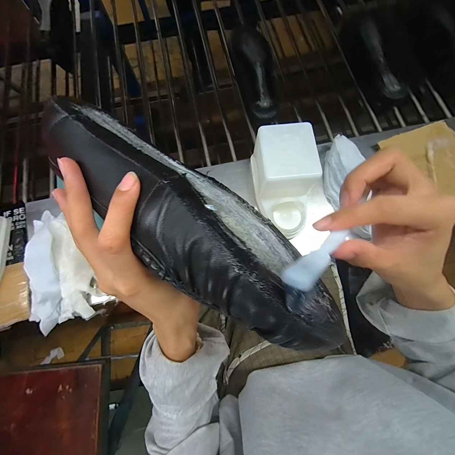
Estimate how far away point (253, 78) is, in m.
0.493
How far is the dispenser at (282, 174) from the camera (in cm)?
38.5
